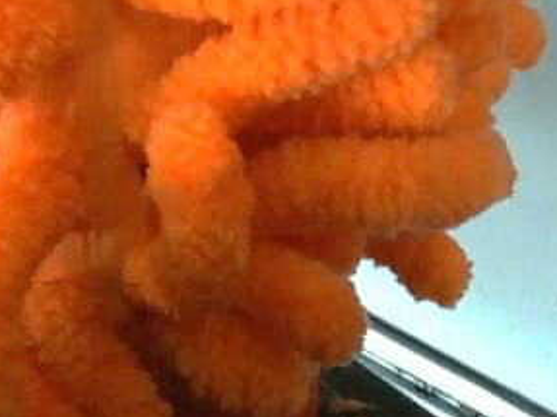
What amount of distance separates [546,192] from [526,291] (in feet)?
0.140

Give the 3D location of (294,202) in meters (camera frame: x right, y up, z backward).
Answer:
(0.001, 0.001, -0.075)

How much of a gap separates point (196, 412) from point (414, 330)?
0.930ft

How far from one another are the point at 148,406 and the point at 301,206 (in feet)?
0.079

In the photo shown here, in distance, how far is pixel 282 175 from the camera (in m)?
0.075

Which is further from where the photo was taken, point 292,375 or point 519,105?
point 519,105

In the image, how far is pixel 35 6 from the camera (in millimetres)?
65

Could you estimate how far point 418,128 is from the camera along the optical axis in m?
0.075

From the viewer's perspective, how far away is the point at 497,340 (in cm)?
33.9

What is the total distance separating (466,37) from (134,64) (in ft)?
0.109

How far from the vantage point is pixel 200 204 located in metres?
0.068

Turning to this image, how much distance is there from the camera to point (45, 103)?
0.230 feet

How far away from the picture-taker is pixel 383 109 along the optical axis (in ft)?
0.241

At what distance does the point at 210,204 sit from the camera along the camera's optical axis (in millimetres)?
68

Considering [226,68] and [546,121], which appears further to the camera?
[546,121]

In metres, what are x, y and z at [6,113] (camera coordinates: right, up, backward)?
(-0.025, 0.009, -0.070)

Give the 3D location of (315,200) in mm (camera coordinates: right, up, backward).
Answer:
(3, 1, -75)

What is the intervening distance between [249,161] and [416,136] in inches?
0.65

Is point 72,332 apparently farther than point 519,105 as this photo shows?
No

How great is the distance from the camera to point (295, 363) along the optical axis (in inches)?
2.98
